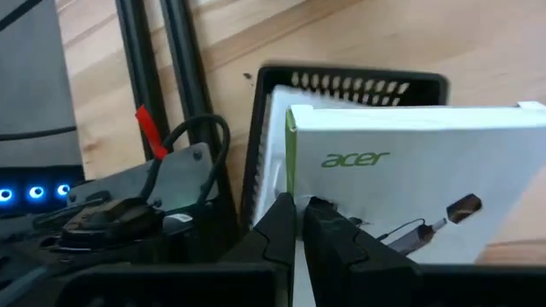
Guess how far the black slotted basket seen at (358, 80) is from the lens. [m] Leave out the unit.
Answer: 0.193
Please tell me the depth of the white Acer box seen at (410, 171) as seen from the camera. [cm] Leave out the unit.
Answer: 10.4
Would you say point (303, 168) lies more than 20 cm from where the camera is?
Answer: No
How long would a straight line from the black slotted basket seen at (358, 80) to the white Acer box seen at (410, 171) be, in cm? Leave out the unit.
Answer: 10.6
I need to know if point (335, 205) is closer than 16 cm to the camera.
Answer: Yes
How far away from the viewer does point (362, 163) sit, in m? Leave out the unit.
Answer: 0.099
